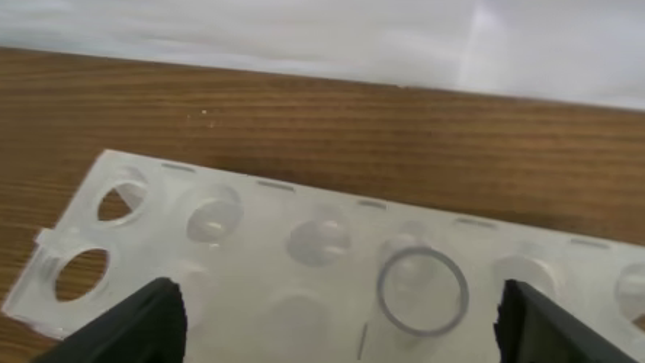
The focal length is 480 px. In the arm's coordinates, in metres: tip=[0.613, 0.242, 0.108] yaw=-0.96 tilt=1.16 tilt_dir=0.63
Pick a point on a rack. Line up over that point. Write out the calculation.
Rack: pixel (356, 259)
Going straight down, the gripper lands at: (344, 350)
Offset right in the image ≈ 0.003 m
Offset up in the image ≈ 0.024 m
Image right, in the arm's axes = (cos(yaw), sin(yaw)) = (cos(-0.96), sin(-0.96)) = (0.574, -0.819)
Image up, in the arm's axes = (-sin(yaw), cos(yaw)) = (0.819, 0.574)
Move = offset right × image right + offset up × image up = 0.003 × (0.574, -0.819) + 0.024 × (0.819, 0.574) = (0.021, 0.011) m
Goal = tip + move = (0.613, 0.242) + (0.021, 0.011) = (0.634, 0.253) m
Distance to move = √(0.021² + 0.011²) = 0.024 m
Lined up before moving (within 0.02 m)? 0.024 ≥ 0.02, so no
